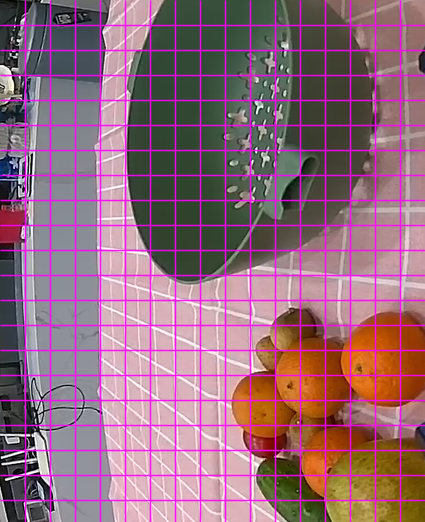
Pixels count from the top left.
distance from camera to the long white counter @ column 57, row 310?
roughly 1733 millimetres

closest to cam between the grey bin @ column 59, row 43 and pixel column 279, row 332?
pixel column 279, row 332

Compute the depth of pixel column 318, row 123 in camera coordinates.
roughly 213 millimetres

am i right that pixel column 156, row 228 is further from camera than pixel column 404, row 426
yes

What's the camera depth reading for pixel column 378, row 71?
roughly 260 millimetres

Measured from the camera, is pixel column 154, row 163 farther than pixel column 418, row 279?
yes

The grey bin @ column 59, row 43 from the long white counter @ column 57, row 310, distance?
roughly 868 millimetres

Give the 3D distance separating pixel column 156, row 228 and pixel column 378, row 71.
roughly 174 millimetres

